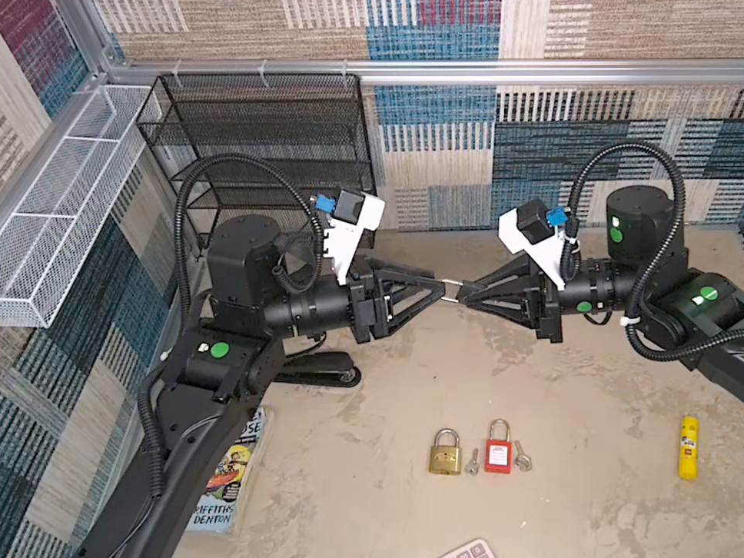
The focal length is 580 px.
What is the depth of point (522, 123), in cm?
109.2
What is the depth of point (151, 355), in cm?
109.6
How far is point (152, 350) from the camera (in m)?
1.101
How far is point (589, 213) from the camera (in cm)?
126.4
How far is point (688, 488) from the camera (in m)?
0.892
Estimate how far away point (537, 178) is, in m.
1.187
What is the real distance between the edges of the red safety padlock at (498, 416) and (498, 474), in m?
0.093
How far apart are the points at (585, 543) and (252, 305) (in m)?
0.600
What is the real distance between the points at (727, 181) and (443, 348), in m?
0.688
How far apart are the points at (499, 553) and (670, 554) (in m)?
0.242
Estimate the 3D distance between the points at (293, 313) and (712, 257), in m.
0.949
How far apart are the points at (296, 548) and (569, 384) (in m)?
0.503
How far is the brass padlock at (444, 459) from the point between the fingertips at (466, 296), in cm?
36.3
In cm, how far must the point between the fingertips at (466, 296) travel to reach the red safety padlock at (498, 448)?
35.7
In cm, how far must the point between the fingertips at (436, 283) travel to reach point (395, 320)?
6.9
